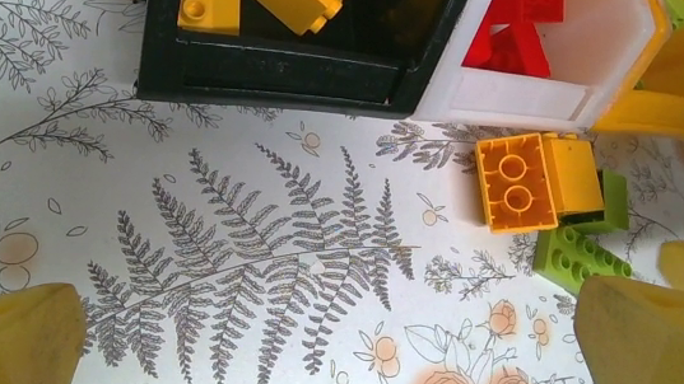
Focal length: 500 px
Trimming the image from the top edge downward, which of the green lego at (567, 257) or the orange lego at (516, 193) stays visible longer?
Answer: the green lego
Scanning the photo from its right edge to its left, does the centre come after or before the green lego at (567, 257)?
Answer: after
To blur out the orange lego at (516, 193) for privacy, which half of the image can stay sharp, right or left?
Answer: left
